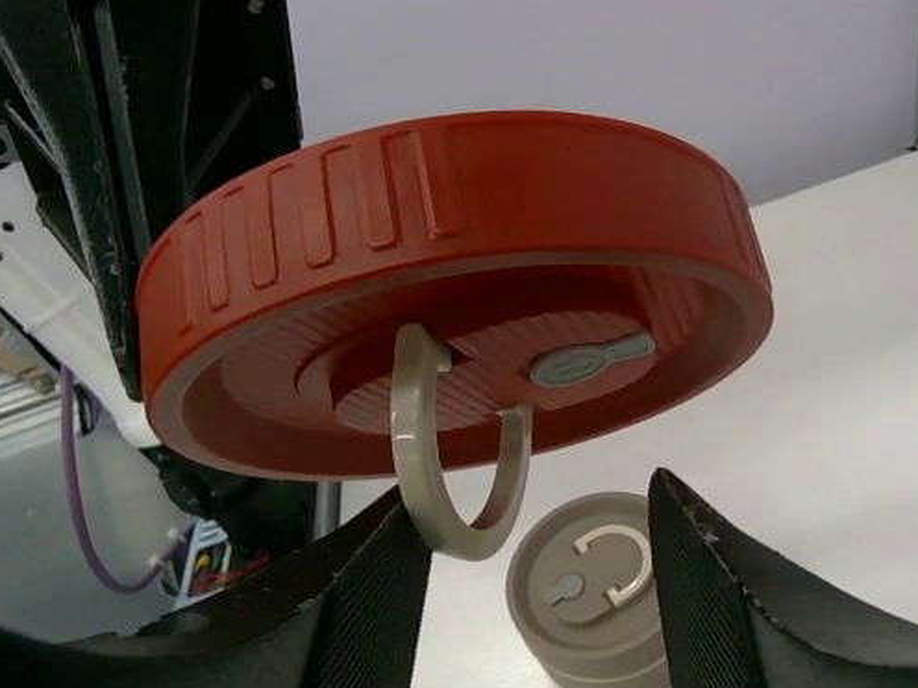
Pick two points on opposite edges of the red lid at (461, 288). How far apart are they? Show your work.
Actual span ≈ 9.4 cm
Edges: (142, 342), (755, 240)
Apparent span = √((755 - 142)² + (342 - 240)²) = 621 px
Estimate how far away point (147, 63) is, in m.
0.126
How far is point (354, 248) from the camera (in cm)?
8.7
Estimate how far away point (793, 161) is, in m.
0.828
